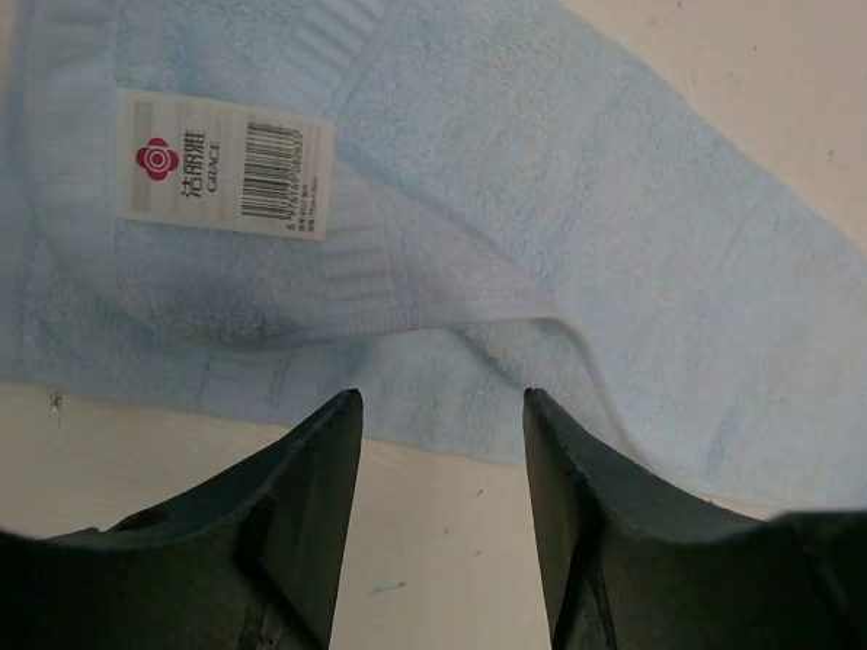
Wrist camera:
Is the gripper located right or left of the white label in the camera view? Right.
What is the depth of the light blue towel at pixel x=541, y=214 relative to the white label, as seen from the camera: farther or closer? Farther.
The white label is where the light blue towel at pixel x=541, y=214 has to end up. Which way does it move, left or right? Left.
